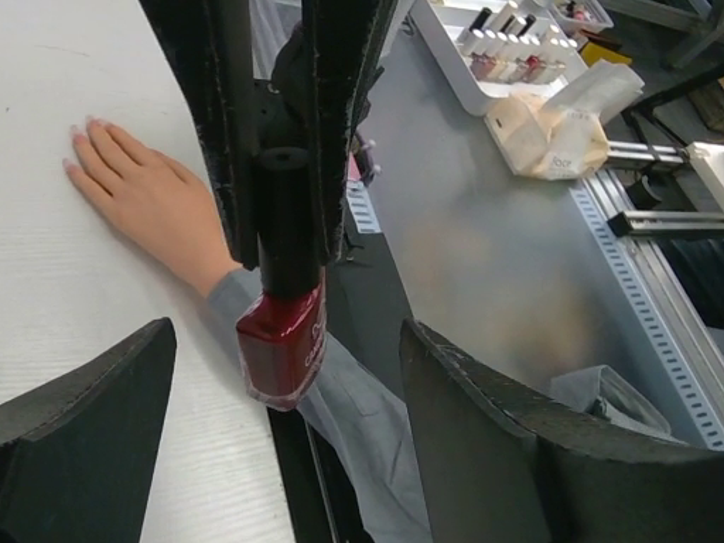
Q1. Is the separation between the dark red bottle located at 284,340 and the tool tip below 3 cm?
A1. yep

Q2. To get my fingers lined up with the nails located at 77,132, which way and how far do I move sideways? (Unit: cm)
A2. It comes to 19.2 cm to the left.

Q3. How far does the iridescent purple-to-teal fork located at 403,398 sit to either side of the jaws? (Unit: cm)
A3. I can't spot any iridescent purple-to-teal fork.

